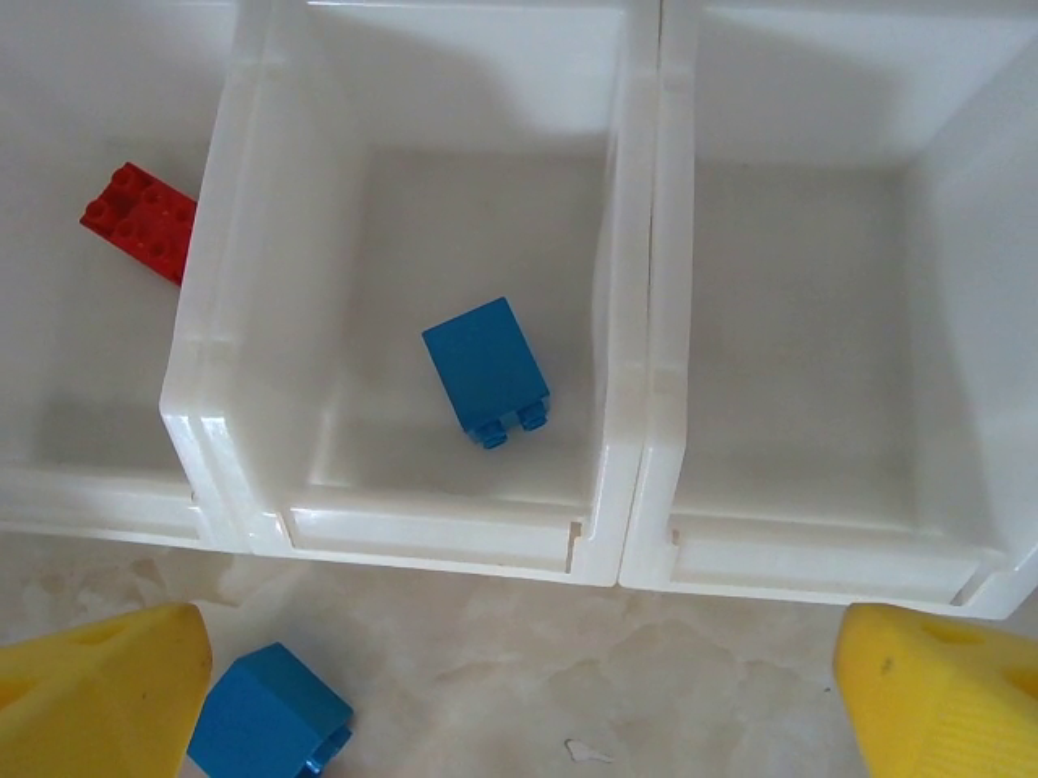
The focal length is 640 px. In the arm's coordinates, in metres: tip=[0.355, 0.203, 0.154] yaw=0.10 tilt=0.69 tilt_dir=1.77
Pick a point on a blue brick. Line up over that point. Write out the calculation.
Blue brick: pixel (487, 375)
Spot straight below the gripper: (550, 588)
Offset right in the image: about -0.020 m
Offset up in the image: about 0.069 m
Image right, in the arm's axes = (cos(yaw), sin(yaw)) = (cos(0.10), sin(0.10)) = (0.995, 0.100)
Image up, in the arm's axes = (-sin(yaw), cos(yaw)) = (-0.100, 0.995)
Move = offset right * image right + offset up * image up = -0.020 * (0.995, 0.100) + 0.069 * (-0.100, 0.995) = (-0.027, 0.067) m
Target = tip + move = (0.355, 0.203) + (-0.027, 0.067) = (0.328, 0.270) m
Distance to move = sqrt((-0.027)^2 + 0.067^2) = 0.072 m
Lined up before moving (within 0.02 m)? 0.072 >= 0.02, so no
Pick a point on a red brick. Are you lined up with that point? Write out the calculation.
Red brick: pixel (143, 219)
Spot straight below the gripper: (550, 588)
Offset right in the image: about -0.157 m
Offset up in the image: about 0.138 m
Image right, in the arm's axes = (cos(yaw), sin(yaw)) = (cos(0.10), sin(0.10)) = (0.995, 0.100)
Image up, in the arm's axes = (-sin(yaw), cos(yaw)) = (-0.100, 0.995)
Move = offset right * image right + offset up * image up = -0.157 * (0.995, 0.100) + 0.138 * (-0.100, 0.995) = (-0.170, 0.122) m
Target = tip + move = (0.355, 0.203) + (-0.170, 0.122) = (0.185, 0.325) m
Distance to move = sqrt((-0.170)^2 + 0.122^2) = 0.209 m
Lined up (within 0.02 m)? 0.209 >= 0.02, so no
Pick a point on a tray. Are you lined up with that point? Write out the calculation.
Tray: pixel (636, 243)
Spot straight below the gripper: (550, 588)
Offset right in the image: about 0.027 m
Offset up in the image: about 0.093 m
Image right, in the arm's axes = (cos(yaw), sin(yaw)) = (cos(0.10), sin(0.10)) = (0.995, 0.100)
Image up, in the arm's axes = (-sin(yaw), cos(yaw)) = (-0.100, 0.995)
Move = offset right * image right + offset up * image up = 0.027 * (0.995, 0.100) + 0.093 * (-0.100, 0.995) = (0.018, 0.095) m
Target = tip + move = (0.355, 0.203) + (0.018, 0.095) = (0.373, 0.298) m
Distance to move = sqrt(0.018^2 + 0.095^2) = 0.097 m
Lined up (within 0.02 m)? 0.097 >= 0.02, so no
